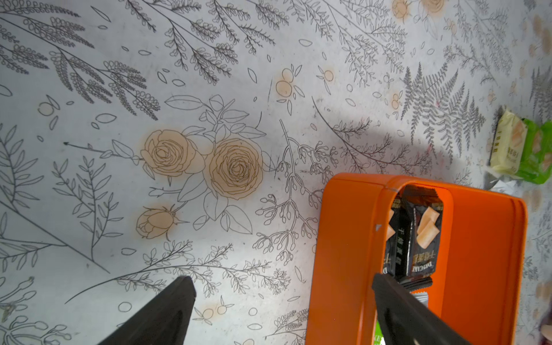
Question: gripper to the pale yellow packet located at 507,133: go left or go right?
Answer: right

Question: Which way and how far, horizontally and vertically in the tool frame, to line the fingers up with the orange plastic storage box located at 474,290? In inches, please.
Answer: right: 8.2 in; down: 4.3 in

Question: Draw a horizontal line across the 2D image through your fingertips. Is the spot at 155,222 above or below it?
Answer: above

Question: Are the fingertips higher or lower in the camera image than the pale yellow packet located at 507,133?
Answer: lower

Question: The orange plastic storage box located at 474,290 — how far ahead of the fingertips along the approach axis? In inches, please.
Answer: about 2.7 in

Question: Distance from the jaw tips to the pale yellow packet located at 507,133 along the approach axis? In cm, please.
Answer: about 18.0 cm

